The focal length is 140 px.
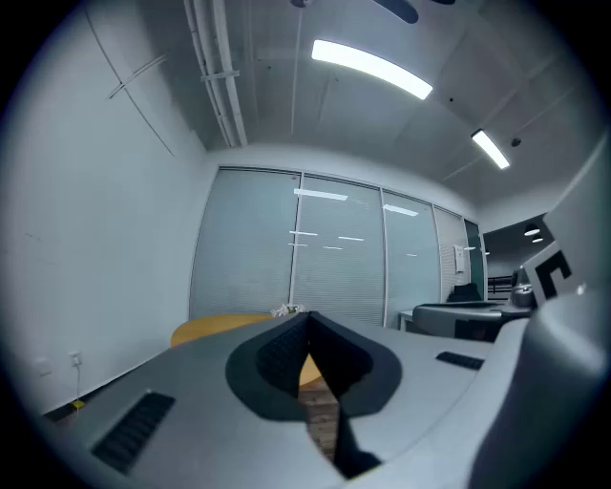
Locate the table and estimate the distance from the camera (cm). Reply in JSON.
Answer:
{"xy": [215, 328], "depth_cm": 71.7}

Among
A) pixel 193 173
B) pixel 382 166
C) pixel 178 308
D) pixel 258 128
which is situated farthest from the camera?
pixel 382 166

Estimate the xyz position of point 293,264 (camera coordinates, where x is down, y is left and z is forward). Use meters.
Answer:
(0.198, 0.127, 1.416)

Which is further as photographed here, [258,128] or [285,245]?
[258,128]

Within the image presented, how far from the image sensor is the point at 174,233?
1066 millimetres

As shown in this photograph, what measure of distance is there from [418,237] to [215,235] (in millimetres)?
2576

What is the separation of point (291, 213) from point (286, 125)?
1.397 m

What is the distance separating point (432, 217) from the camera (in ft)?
6.229

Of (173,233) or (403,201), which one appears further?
(403,201)

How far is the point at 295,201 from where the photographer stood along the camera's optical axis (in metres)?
1.557

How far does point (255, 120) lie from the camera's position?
5.288ft

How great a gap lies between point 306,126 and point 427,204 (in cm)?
226.9

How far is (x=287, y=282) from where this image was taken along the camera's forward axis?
1381 millimetres

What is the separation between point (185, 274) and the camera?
1172mm

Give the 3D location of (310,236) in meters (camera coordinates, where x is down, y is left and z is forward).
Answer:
(-0.083, -0.046, 1.505)

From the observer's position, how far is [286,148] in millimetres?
1657

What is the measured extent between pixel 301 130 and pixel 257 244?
1719 mm

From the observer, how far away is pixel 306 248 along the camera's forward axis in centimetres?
147.4
